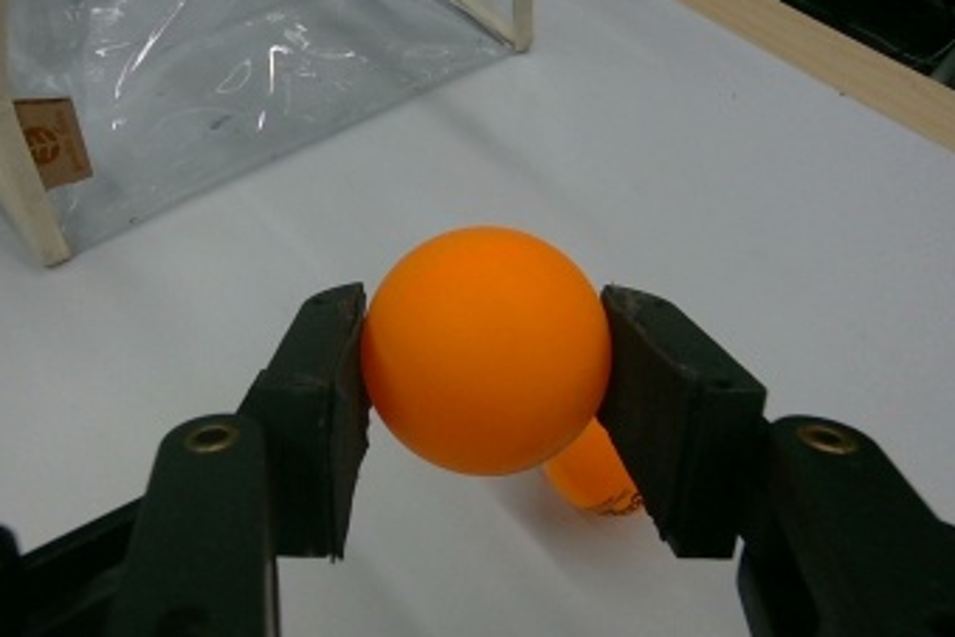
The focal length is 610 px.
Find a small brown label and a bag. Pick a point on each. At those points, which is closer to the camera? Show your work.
Small brown label: pixel (49, 125), depth ≈ 20.7 cm
Bag: pixel (128, 77), depth ≈ 29.2 cm
Depths: 20.7 < 29.2
Closer to the camera: small brown label
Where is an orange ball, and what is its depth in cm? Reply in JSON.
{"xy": [485, 350], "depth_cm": 6.9}
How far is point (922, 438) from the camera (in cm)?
20.6
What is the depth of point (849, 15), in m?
1.486
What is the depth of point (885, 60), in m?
0.372
